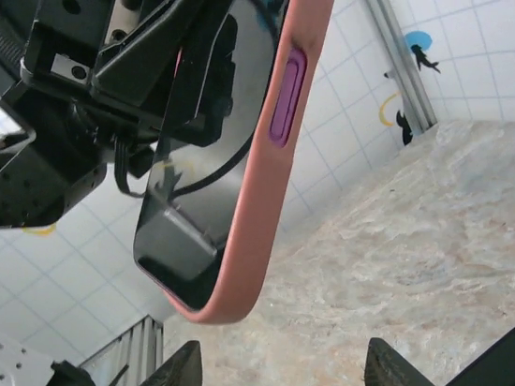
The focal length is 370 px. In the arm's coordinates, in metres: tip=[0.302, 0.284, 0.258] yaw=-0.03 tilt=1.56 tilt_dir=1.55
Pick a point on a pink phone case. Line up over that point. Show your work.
Pink phone case: pixel (239, 285)
Where the gripper would land: (284, 359)
Gap right in the picture ≈ 0.005 m (measured parallel to the ground, though from here the point appears left of the landing spot)
Gap up in the picture ≈ -0.005 m (measured parallel to the ground, though from here the point appears above the landing spot)
Picture right, in the arm's axes = (cos(yaw), sin(yaw)) = (cos(-0.03), sin(-0.03)) = (1.000, -0.030)
Picture up, in the arm's axes = (-sin(yaw), cos(yaw)) = (0.030, 1.000)
Move = gap right · picture right + gap up · picture up = 0.005 · (1.000, -0.030) + (-0.005) · (0.030, 1.000) = (0.005, -0.005) m
New position = tip + move = (0.302, 0.284) + (0.005, -0.005) = (0.307, 0.279) m
Distance to move = √(0.005² + (-0.005)²) = 0.007 m
Lined up already (within 0.02 m)? 0.007 < 0.02, so yes
